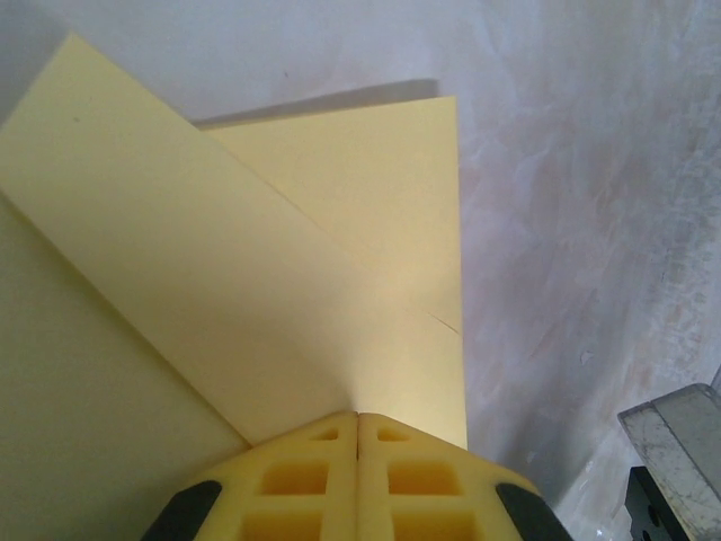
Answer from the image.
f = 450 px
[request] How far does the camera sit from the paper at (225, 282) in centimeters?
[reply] 7.0
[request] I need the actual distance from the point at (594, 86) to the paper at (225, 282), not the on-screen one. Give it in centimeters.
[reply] 14.7
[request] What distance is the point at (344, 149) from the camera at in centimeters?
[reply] 8.2
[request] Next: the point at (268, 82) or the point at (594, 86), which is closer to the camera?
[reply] point at (268, 82)
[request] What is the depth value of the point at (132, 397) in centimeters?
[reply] 6.3
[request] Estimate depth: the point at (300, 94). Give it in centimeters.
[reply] 7.4
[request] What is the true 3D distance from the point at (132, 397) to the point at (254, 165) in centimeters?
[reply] 3.9
